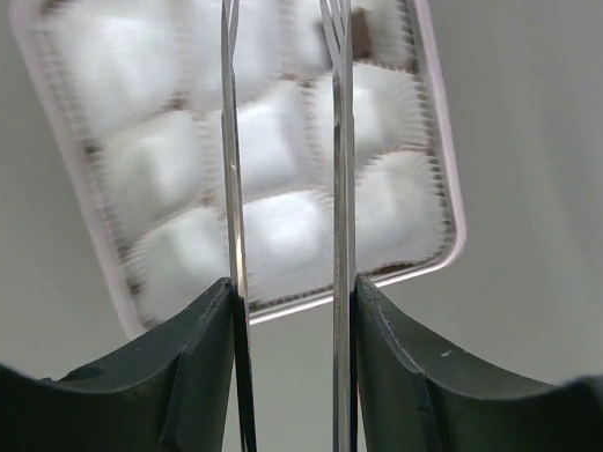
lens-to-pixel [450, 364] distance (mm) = 78
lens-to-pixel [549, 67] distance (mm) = 287
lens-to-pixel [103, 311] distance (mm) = 278
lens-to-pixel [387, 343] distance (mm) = 92
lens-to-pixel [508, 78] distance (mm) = 284
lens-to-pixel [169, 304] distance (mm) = 252
